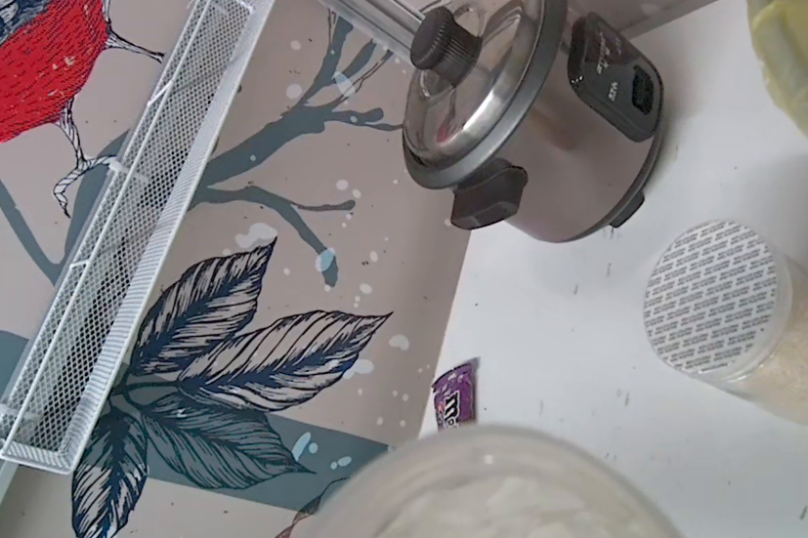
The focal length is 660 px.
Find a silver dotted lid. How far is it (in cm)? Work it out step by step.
Location: (714, 283)
Edge pixels: (686, 372), (740, 225)
Apparent size = √((740 − 686)² + (372 − 225)²) = 157 px
Physical size ≈ 8.0 cm
Depth = focal length × physical size ÷ apparent size = 660 × 8.0 ÷ 157 = 33.6 cm
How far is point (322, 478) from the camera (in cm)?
73.6
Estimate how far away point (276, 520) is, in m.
0.699
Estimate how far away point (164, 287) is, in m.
0.657
